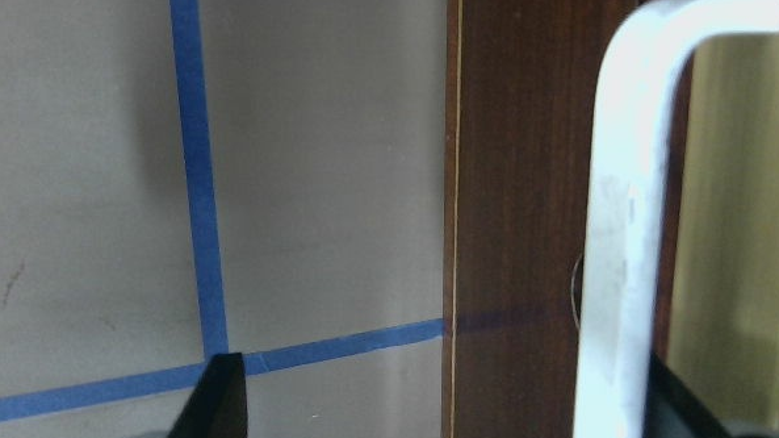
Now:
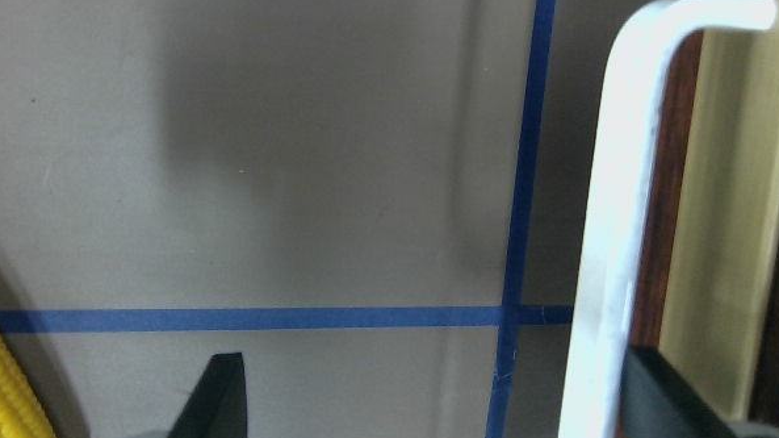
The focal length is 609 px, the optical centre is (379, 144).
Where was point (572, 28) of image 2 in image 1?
[230, 22]
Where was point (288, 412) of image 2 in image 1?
out of view
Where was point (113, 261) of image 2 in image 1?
out of view
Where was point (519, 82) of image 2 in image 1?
[171, 97]
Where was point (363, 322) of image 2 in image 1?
[23, 410]
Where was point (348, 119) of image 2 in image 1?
out of view
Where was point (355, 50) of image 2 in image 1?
out of view
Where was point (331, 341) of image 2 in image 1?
out of view
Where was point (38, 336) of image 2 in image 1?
out of view
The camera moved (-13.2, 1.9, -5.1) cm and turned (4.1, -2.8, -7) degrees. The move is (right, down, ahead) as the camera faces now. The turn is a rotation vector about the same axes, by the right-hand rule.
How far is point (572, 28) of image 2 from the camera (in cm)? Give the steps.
In image 1: (230, 22)
Lens distortion: small
Corrected for the turn = (230, 22) rotated by (-4.1, 2.8, 7) degrees = (276, 53)
Shift in x = 276 − 572 = -296 px
Pixels from centre = 276 − 379 = -103 px
Depth = (focal length × move right − pixels from centre × move ahead) / shift = (609 × (-13.2) − (-103) × (-5.1)) / (-296) = (-8038.8 − 525.3) / (-296) = -8564.1 / (-296) = 28.9 cm
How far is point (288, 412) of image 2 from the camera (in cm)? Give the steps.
In image 1: out of view, so can't triangulate
Depth by eye ≈ 28.4 cm
